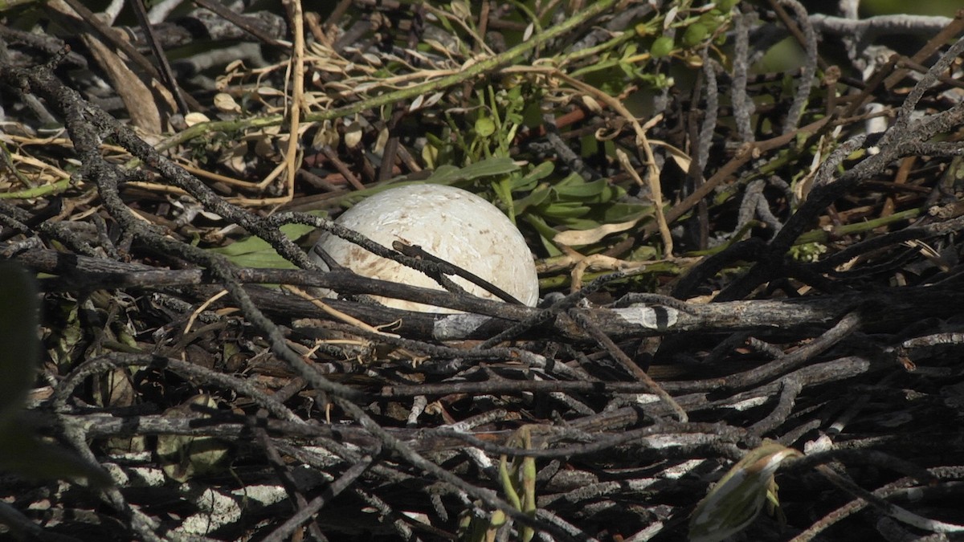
**real length of the egg in nest at (440, 238) in cm?**
~6 centimetres

**what is distance of the broad green leaf at (592, 234) to the camera
Answer in cm.**
~36 centimetres

**How wide is the egg in nest at (440, 238), for grasping purposes in cm?**
~4 centimetres

**Could you estimate how far the egg in nest at (440, 238) is from the camera in cm?**
~32 centimetres

